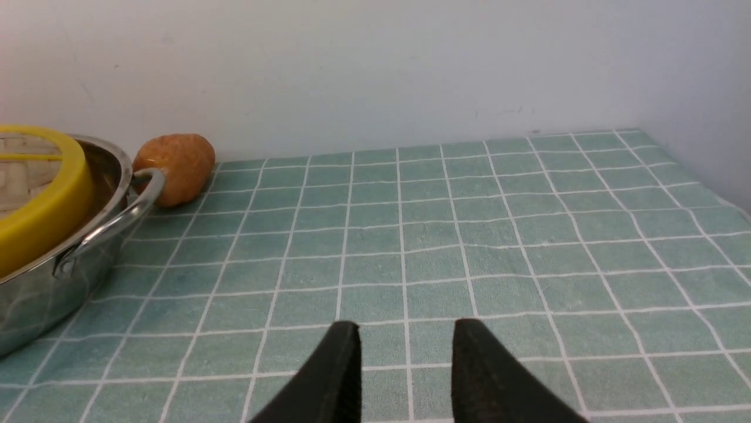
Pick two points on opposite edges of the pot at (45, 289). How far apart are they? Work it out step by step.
Physical span ≈ 15.6 cm
Edges: (27, 342), (122, 150)
Span in pixels = √((122 - 27)² + (342 - 150)²) = 214 px
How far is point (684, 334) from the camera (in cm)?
32.0
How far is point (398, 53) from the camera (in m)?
0.52
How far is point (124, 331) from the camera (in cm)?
36.5
